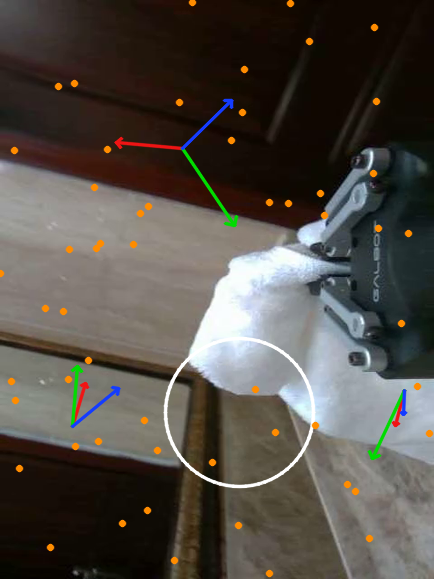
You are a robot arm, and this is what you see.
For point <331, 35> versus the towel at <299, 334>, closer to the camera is the towel at <299, 334>.
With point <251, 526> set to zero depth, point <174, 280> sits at 0.35 m.
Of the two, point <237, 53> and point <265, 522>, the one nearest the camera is point <265, 522>.
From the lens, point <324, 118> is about 0.70 m away.
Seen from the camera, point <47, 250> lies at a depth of 0.74 m.
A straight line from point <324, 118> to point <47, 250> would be 0.60 m long.
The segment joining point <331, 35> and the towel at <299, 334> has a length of 0.76 m.
